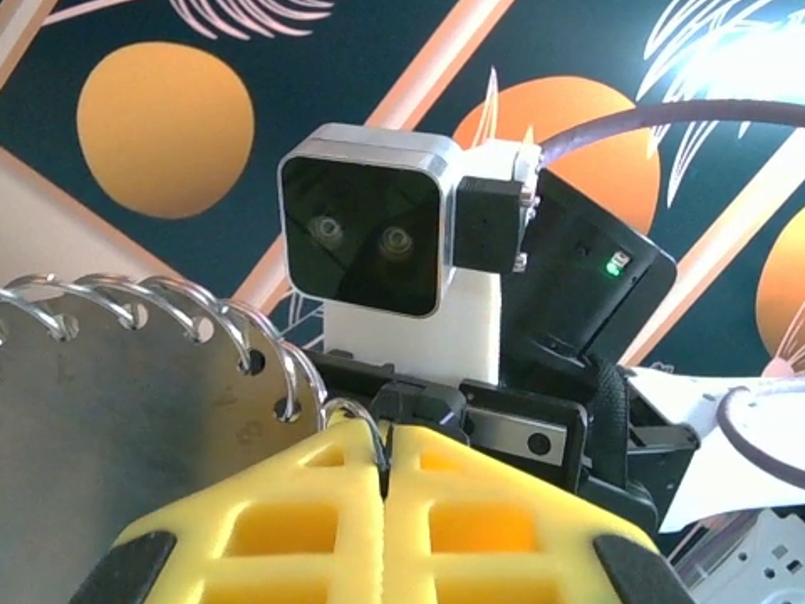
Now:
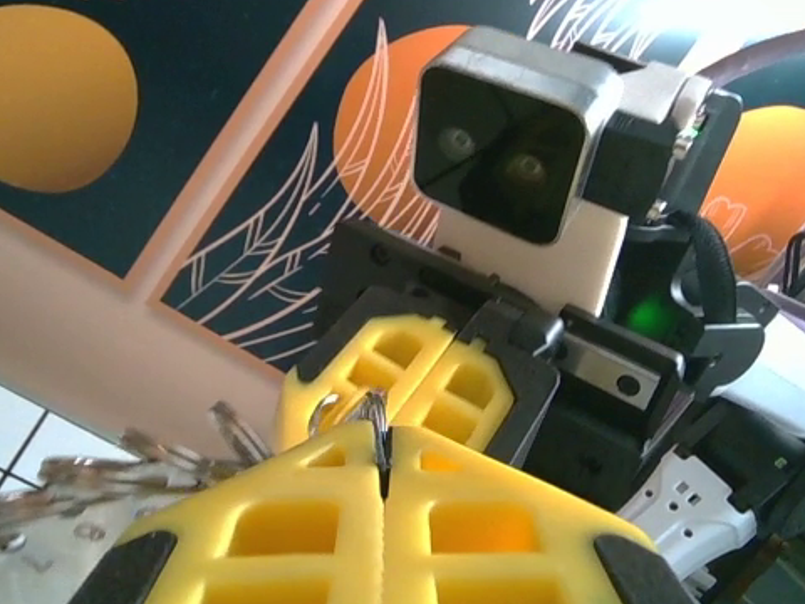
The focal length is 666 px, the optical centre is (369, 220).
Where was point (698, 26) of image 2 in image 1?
out of view
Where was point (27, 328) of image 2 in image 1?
hidden
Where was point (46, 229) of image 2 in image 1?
[158, 252]
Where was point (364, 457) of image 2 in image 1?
on the gripper
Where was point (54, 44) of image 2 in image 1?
[182, 80]
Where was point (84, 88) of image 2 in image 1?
[206, 121]
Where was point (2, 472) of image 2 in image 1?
hidden
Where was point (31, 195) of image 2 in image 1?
[147, 219]
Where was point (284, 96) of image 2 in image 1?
hidden
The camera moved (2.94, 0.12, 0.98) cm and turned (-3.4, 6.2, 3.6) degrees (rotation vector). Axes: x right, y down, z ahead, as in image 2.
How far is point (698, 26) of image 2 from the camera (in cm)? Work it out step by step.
In image 1: out of view, so can't triangulate
Depth by eye ≈ 67.8 cm
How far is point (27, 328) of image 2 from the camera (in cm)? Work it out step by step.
In image 1: hidden, so can't triangulate
Depth by eye ≈ 66.5 cm
